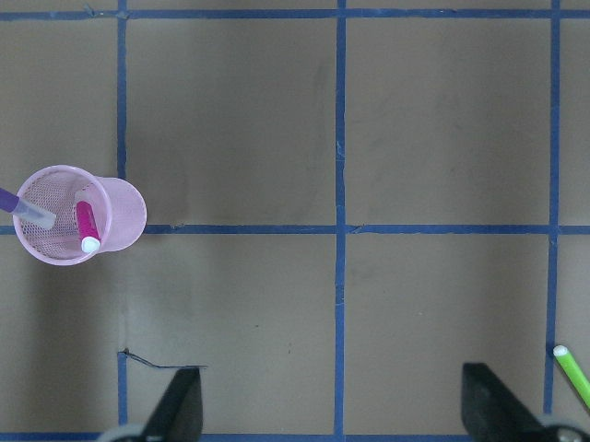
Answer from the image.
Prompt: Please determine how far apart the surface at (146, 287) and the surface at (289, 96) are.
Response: Roughly 27.0 centimeters in a straight line.

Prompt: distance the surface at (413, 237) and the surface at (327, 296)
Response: Somewhere around 11.7 centimeters.

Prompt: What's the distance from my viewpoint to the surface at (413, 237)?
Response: 48.2 centimeters or so.

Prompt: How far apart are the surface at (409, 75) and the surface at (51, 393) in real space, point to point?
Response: Looks like 54.4 centimeters.

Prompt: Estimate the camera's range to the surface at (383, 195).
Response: Close to 48.1 centimeters.

